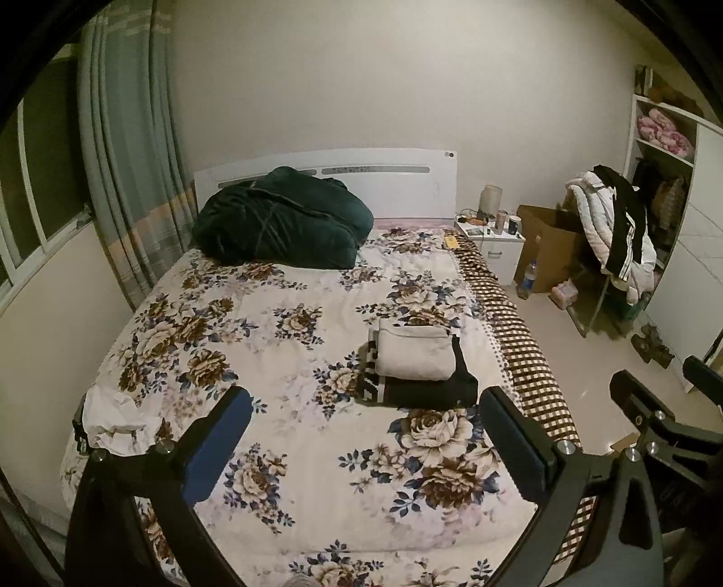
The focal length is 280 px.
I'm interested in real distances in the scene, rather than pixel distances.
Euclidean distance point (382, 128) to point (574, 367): 2.11 metres
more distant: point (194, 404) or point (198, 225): point (198, 225)
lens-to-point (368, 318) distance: 1.01 metres
